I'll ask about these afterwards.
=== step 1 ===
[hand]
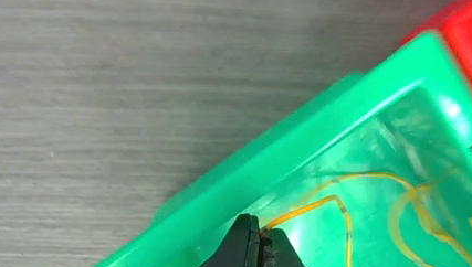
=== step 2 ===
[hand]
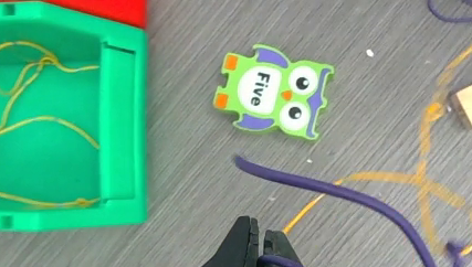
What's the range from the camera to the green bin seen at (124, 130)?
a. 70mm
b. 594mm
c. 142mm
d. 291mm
d.
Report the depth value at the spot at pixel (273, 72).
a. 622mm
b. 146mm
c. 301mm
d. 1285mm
c.
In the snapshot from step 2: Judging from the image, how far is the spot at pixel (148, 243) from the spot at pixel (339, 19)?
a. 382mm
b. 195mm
b.
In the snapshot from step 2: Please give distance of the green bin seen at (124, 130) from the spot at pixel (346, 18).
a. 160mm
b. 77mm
a.
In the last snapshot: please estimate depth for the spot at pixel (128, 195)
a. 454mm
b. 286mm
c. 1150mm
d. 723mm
b.
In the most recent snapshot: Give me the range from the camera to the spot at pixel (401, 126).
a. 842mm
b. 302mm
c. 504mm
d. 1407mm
b.
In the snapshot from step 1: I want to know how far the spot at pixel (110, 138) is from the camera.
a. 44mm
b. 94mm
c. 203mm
c.
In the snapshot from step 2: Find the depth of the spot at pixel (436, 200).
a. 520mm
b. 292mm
b.
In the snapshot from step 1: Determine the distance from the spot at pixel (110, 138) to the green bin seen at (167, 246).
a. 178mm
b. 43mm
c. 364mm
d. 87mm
d.
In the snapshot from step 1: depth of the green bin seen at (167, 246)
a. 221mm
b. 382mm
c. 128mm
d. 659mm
c.
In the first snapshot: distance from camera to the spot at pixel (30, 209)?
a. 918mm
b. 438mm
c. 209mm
c.
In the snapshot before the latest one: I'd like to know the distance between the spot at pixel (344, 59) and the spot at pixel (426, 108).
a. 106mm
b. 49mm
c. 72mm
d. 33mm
c.
